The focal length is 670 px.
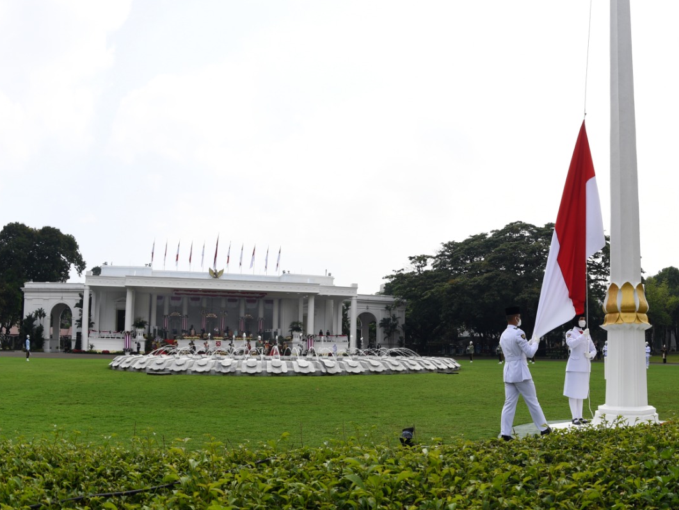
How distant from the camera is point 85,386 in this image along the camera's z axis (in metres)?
15.9

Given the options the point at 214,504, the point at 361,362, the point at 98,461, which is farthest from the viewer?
the point at 361,362

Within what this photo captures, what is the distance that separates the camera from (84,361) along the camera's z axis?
30340 millimetres

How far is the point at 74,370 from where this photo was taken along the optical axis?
2272 centimetres

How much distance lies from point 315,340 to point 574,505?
40343 mm

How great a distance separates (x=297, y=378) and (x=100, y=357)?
1882 cm

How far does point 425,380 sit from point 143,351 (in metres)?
22.8

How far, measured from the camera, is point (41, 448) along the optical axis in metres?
4.37

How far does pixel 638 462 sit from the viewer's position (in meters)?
3.76

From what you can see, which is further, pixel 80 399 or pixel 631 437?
pixel 80 399

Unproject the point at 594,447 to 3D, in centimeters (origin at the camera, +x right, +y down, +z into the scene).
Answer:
(166, 125, 433)

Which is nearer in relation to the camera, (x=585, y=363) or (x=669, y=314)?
(x=585, y=363)

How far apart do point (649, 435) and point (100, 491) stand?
3424mm

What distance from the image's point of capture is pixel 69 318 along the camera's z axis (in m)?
60.1

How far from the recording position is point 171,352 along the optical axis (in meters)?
34.0

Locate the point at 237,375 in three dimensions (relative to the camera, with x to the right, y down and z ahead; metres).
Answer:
(-3.09, 3.63, 20.40)

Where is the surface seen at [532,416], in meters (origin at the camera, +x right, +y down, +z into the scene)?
(2.16, 1.80, 7.42)

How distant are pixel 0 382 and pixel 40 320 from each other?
3286 cm

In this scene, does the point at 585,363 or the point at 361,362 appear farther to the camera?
the point at 361,362

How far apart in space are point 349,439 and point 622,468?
1542mm

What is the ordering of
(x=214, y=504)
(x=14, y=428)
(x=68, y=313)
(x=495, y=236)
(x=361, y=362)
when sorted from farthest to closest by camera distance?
(x=68, y=313) > (x=495, y=236) > (x=361, y=362) > (x=14, y=428) > (x=214, y=504)

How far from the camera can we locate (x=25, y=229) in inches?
2204

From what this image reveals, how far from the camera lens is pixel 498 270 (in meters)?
39.0
